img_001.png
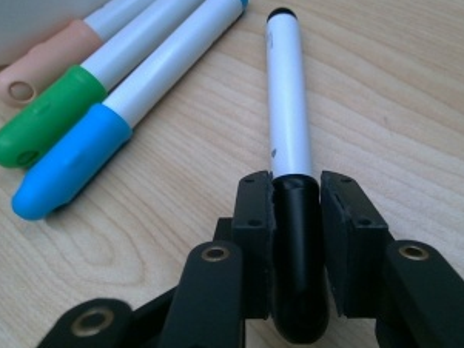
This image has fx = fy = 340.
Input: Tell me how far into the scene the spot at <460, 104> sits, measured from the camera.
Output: 12.8 centimeters
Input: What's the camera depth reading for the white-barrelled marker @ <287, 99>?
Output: 11.1 centimeters
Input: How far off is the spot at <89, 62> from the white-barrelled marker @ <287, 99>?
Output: 8.4 centimeters
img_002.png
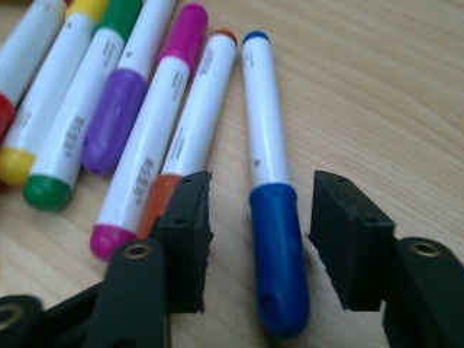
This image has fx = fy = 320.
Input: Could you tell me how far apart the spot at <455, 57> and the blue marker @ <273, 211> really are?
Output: 15.5 centimeters
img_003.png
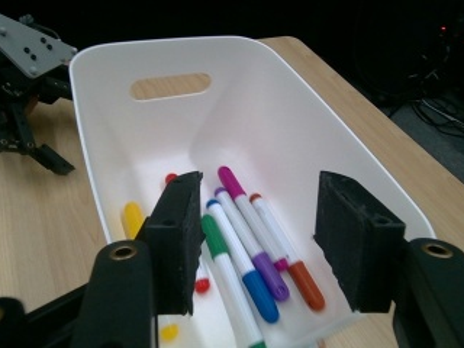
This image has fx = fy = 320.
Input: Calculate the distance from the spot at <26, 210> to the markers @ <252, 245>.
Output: 22.5 centimeters
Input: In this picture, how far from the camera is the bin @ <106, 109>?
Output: 29.2 centimeters
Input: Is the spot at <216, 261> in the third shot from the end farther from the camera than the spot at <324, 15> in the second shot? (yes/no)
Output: no
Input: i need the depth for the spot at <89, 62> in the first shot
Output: 14.2 centimeters
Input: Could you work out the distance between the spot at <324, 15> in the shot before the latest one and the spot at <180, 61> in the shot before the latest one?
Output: 10.1 centimeters
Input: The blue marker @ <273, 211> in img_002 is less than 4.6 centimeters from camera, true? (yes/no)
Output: no
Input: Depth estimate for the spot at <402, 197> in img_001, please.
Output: 11.4 centimeters
